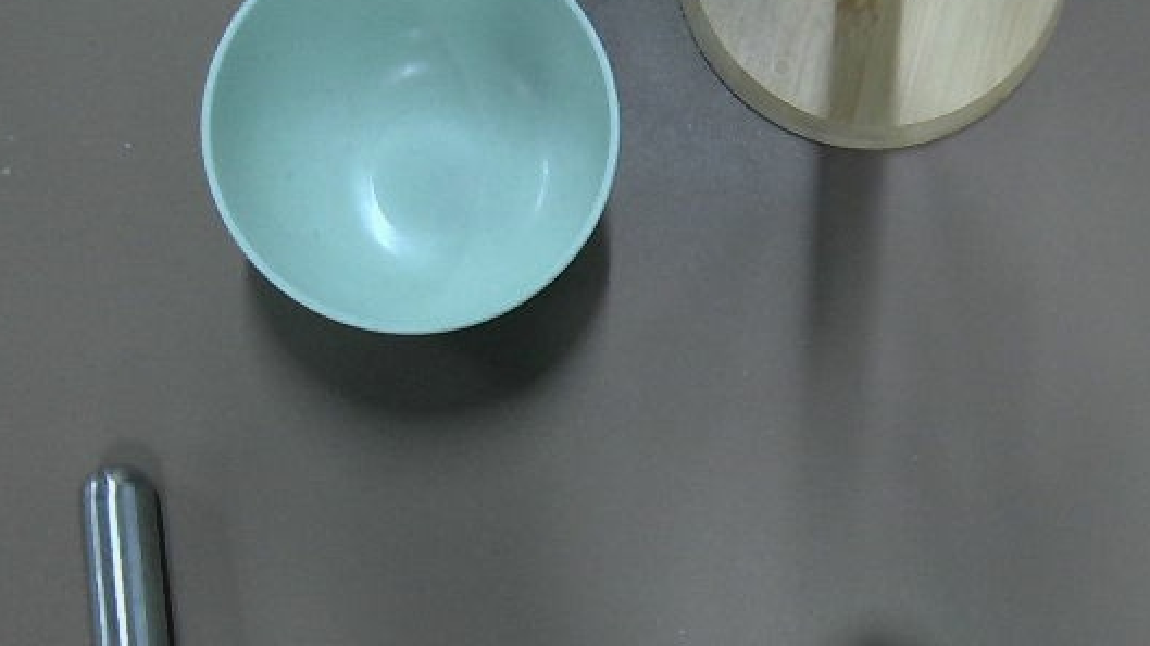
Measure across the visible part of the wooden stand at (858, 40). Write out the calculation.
Real span: about 13.1 cm
Edges: (696, 40), (1046, 40)
Span in the image = 1046 - 696 = 350 px
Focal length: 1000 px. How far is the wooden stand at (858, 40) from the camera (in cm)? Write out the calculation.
Depth = focal length * real span / span in the image = 1000 * 13.1 / 350 = 37.4 cm
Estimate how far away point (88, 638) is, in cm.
37.3
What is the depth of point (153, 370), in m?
0.376
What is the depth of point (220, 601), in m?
0.375
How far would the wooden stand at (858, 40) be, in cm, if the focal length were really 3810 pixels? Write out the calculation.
Depth = focal length * real span / span in the image = 3810 * 13.1 / 350 = 142.6 cm
